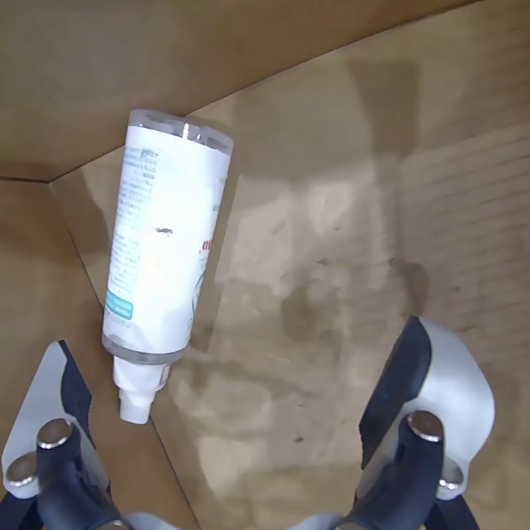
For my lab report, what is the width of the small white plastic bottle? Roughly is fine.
4 cm
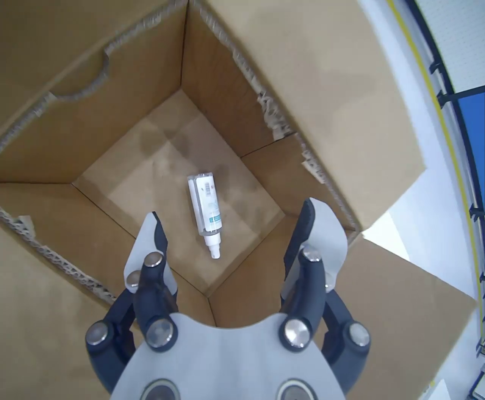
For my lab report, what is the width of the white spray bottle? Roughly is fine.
4 cm
